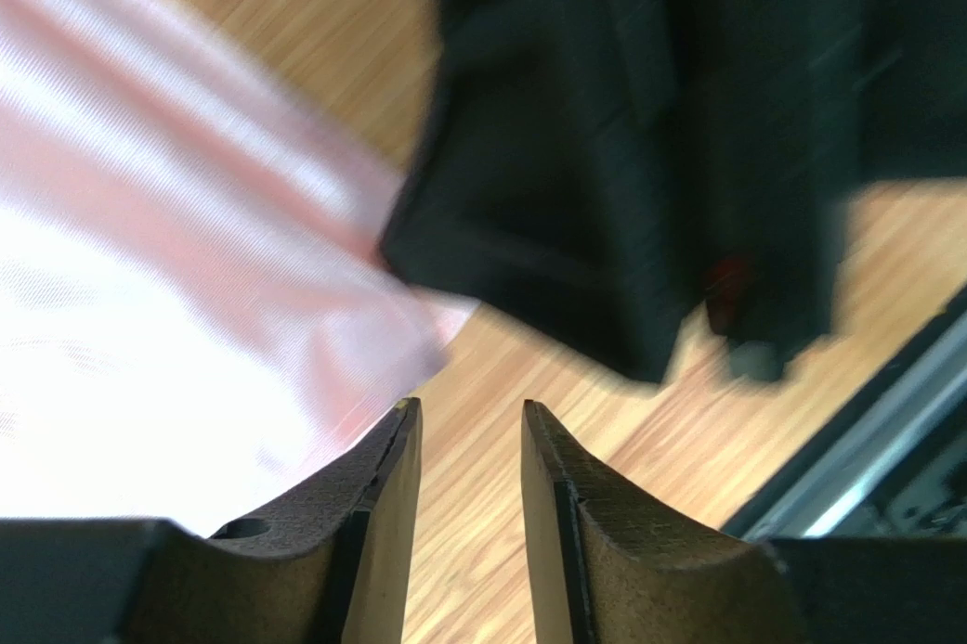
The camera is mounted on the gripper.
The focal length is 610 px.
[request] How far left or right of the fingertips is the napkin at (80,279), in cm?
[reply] left: 10.2 centimetres
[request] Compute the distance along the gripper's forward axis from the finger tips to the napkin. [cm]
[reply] 3.0 centimetres
